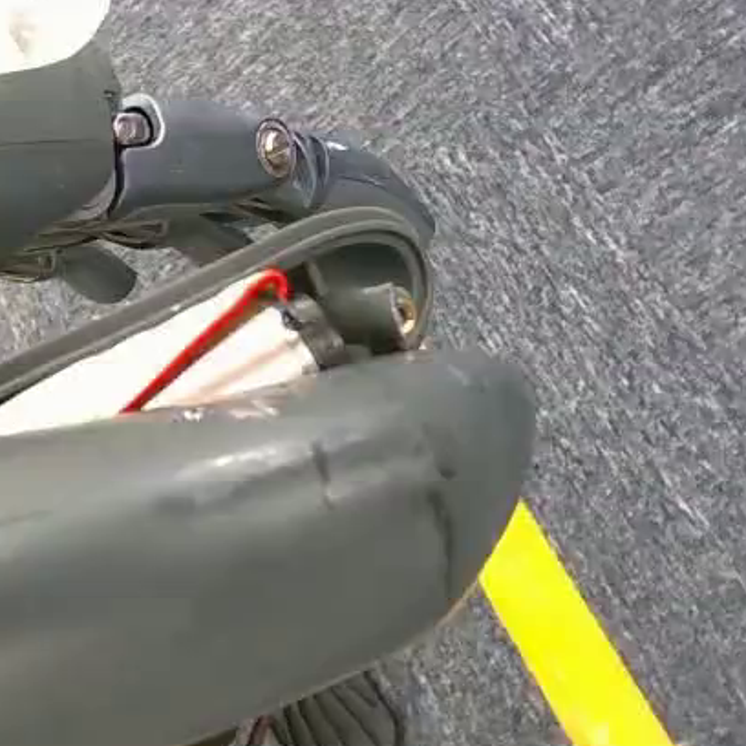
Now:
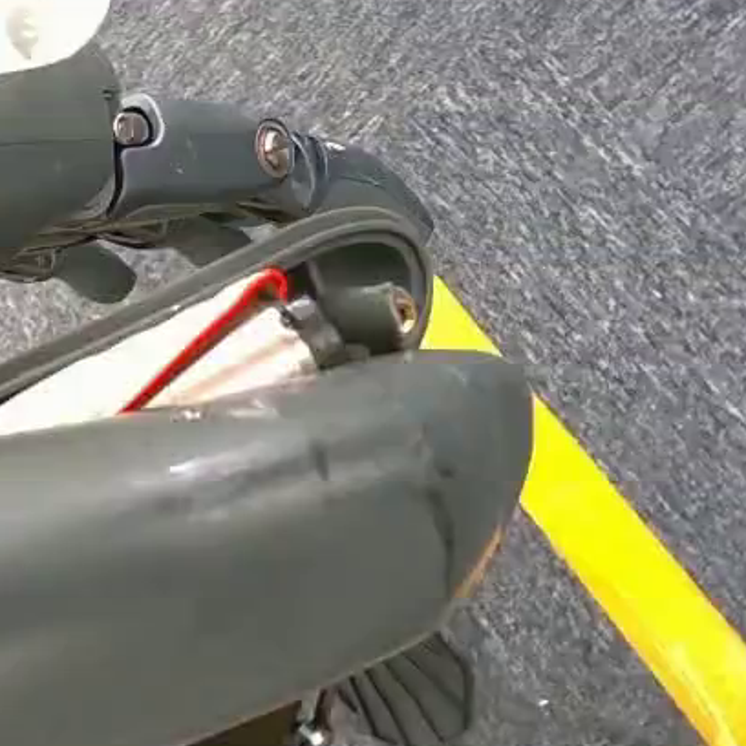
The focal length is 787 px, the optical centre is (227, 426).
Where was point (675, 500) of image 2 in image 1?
[617, 584]
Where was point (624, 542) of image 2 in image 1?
[564, 619]
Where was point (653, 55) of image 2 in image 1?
[649, 146]
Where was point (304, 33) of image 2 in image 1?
[317, 74]
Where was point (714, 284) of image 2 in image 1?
[679, 379]
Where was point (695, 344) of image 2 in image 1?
[654, 436]
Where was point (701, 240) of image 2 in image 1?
[672, 334]
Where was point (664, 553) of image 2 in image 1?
[601, 635]
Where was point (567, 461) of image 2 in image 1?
[521, 533]
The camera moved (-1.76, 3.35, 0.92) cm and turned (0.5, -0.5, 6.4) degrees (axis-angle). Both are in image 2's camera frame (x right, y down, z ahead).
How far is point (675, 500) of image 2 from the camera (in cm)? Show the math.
Same point in image 1: (617, 584)
Lens distortion: small
With the camera's turn undone = (617, 584) rotated by (-0.5, 0.5, -6.4) degrees = (642, 547)
Parallax in y = 547 - 500 = 47 px
Pixels from centre = 547 - 426 = 121 px
Depth = (focal length * move down - pixels from centre * move ahead) / parallax = (787 * 3.35 - 121 * 0.92) / 47 = (2636.45 - 111.32) / 47 = 2525.13 / 47 = 53.7 cm
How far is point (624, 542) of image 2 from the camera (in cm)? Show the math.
Same point in image 1: (564, 619)
Lens distortion: small
With the camera's turn undone = (564, 619) rotated by (-0.5, 0.5, -6.4) degrees = (593, 588)
Parallax in y = 588 - 542 = 46 px
Pixels from centre = 588 - 426 = 162 px
Depth = (focal length * move down - pixels from centre * move ahead) / parallax = (787 * 3.35 - 162 * 0.92) / 46 = (2636.45 - 149.04) / 46 = 2487.41 / 46 = 54.1 cm
